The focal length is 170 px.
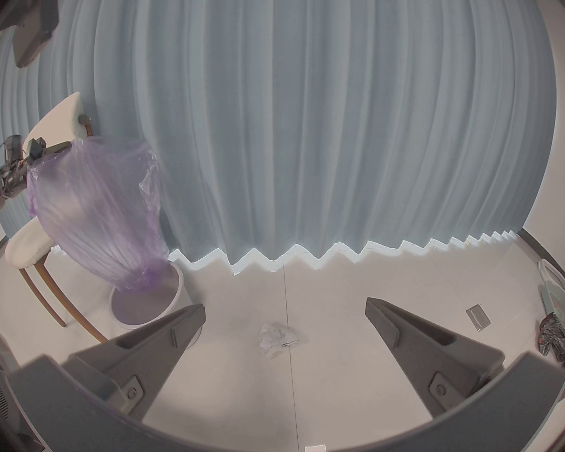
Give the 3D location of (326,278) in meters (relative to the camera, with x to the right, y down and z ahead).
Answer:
(0.182, 0.216, 0.694)

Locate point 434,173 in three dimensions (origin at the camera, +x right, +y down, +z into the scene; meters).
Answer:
(0.591, -0.200, 0.521)

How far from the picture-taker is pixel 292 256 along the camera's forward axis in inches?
31.63

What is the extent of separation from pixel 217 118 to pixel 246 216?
1.221ft

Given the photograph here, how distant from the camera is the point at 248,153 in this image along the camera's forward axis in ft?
1.80

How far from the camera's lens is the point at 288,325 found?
54.0 centimetres

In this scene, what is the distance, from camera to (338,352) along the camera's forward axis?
44.7 cm

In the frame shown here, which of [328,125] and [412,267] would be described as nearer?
[328,125]

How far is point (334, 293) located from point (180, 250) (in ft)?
2.16

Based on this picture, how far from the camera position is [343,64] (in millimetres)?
342

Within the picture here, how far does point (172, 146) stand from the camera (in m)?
0.49

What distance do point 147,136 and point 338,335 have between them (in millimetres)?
893

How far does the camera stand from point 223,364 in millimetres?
430

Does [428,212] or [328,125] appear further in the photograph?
[428,212]

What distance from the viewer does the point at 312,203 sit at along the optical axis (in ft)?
2.07

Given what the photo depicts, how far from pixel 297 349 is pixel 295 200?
19.74 inches

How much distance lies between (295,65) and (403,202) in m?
0.62

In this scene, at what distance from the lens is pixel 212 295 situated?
635 mm

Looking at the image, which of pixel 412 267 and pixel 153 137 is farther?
pixel 412 267

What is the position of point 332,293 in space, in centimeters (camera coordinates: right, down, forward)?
(19.0, 25.9, 63.0)

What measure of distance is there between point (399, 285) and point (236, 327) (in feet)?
2.12
